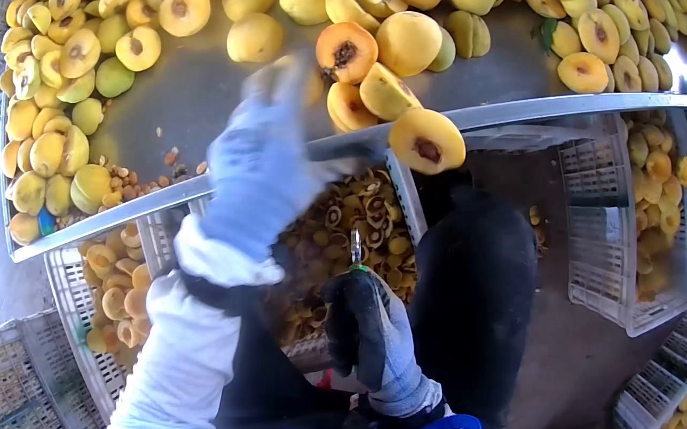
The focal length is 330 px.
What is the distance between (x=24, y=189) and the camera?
0.315 m

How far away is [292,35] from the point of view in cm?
37.4

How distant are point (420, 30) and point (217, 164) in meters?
0.244

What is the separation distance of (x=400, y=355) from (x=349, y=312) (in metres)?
0.059

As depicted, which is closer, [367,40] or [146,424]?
[146,424]

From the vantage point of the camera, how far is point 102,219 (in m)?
0.335

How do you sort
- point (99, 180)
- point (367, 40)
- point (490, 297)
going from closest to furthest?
point (490, 297)
point (367, 40)
point (99, 180)

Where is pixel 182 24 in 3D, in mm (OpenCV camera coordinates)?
(-201, -264, 349)

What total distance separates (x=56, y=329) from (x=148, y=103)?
87.4cm

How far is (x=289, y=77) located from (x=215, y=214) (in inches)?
4.83

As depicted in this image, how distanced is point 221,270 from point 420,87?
0.997ft

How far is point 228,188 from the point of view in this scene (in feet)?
0.760

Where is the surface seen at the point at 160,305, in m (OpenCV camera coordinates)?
(-0.140, 0.070, 0.218)

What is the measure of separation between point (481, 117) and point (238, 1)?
0.323 metres

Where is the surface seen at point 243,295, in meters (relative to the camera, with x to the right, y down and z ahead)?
(-0.188, 0.155, 0.591)

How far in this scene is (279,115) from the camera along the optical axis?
0.769ft

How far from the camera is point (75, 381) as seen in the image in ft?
2.229

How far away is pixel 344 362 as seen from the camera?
10.89 inches

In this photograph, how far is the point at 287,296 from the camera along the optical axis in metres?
0.610

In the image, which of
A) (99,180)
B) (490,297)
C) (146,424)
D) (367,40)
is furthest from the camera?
(99,180)

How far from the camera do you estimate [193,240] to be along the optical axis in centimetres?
21.0

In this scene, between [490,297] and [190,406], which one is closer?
[190,406]

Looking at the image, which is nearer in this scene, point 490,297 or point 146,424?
point 146,424
